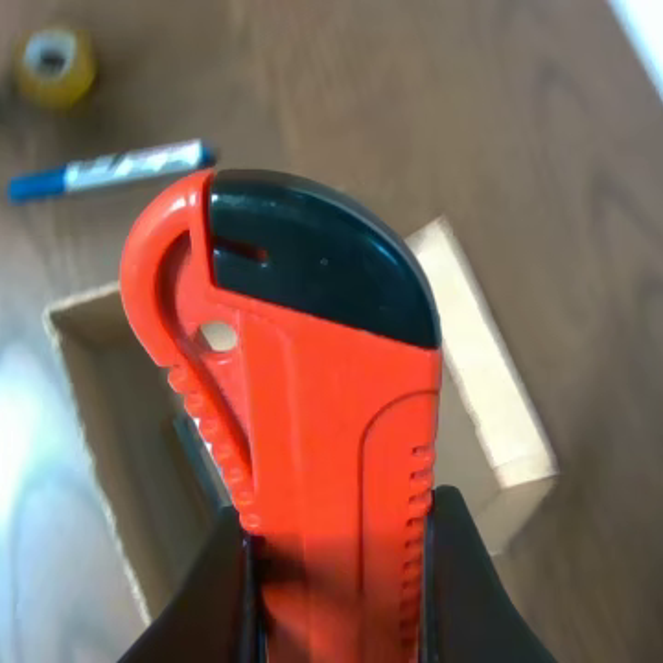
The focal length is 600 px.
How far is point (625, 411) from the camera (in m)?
0.446
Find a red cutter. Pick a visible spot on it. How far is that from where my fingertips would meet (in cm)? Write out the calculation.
Where the fingertips would meet: pixel (328, 548), depth ≈ 9.5 cm
Red cutter: pixel (255, 255), depth ≈ 6.8 cm
Ahead = object depth - fingertip depth = 6.8 - 9.5 = -2.7 cm
Right of the fingertips ≈ -0.8 cm
Down from the fingertips ≈ -4.3 cm
Straight-line distance = sqrt(ahead^2 + right^2 + down^2) = sqrt((-2.7)^2 + (-0.8)^2 + (-4.3)^2) = 5.1 cm
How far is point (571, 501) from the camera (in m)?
0.423
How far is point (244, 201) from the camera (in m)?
0.067
